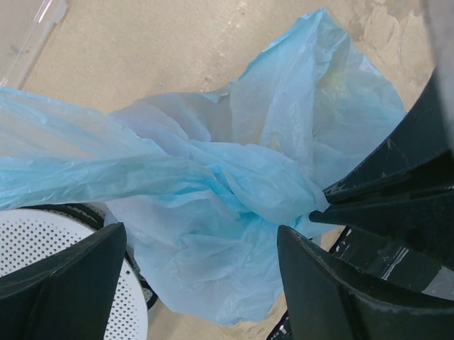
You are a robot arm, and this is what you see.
- Could you check whether the white perforated disc at 1,242 is right or left of the gripper in this image?
1. left
2. right
- 1
- Which way, closer to the camera or farther from it, must the plastic bag at 209,167 be carried to arrive at the white perforated disc at 1,242?
1. closer
2. farther
- 2
- To get to the plastic bag at 209,167, must the white perforated disc at 1,242 move right or left in the picture?
1. left
2. right
- 2
- Direction in the image for moving the white perforated disc at 1,242 to the plastic bag at 209,167? Select up or down.
1. down
2. up
- 2
